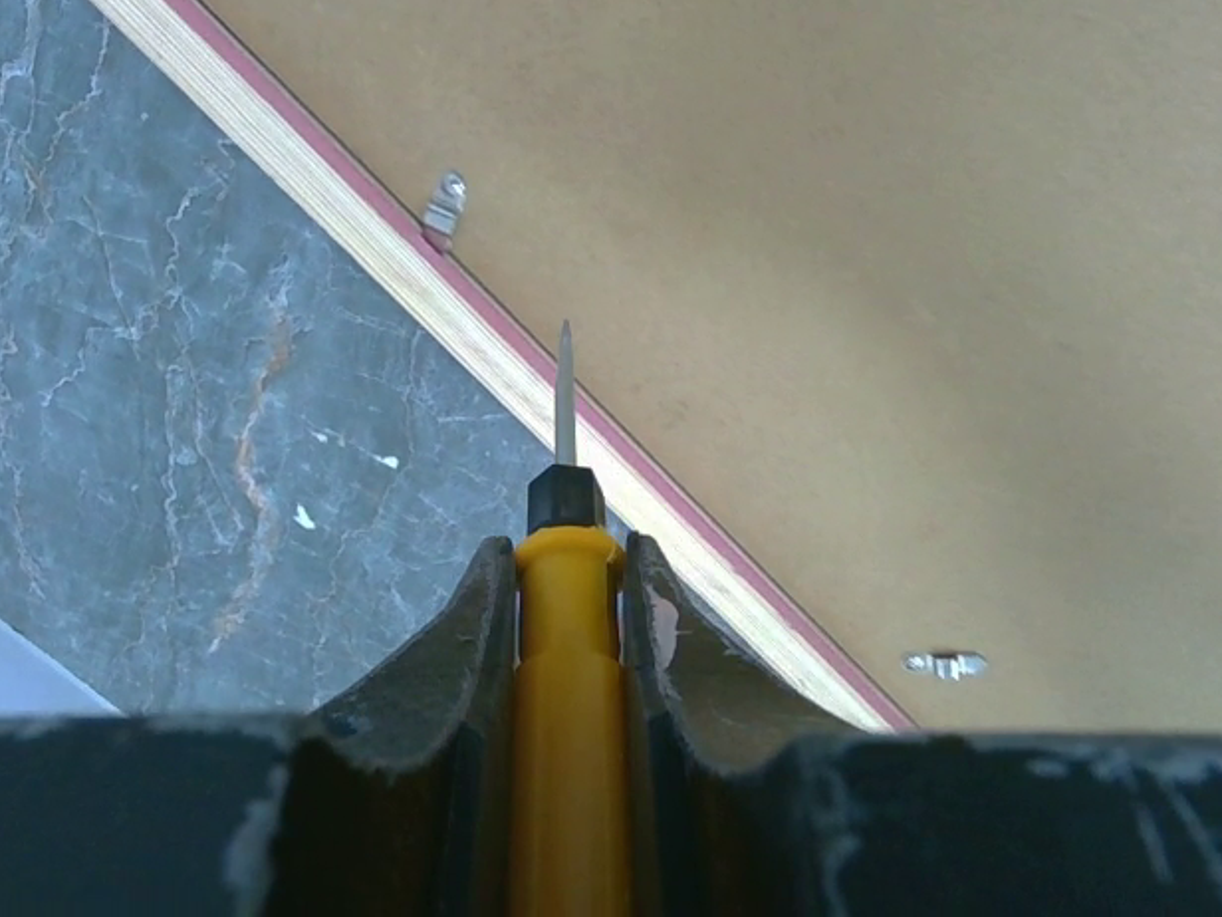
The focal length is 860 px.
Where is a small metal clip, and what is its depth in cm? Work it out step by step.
Pixel: (445, 207)
Endpoints: (433, 243), (456, 171)
Apparent size = √((456 - 433)² + (243 - 171)²) = 76 px
Real size ≈ 2.0 cm
Depth = focal length · real size / apparent size = 860 · 2.0 / 76 = 22.6 cm
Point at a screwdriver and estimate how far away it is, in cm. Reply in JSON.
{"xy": [568, 868], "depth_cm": 8.7}
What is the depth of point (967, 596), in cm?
24.7
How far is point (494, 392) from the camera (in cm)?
24.8
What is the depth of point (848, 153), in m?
0.193
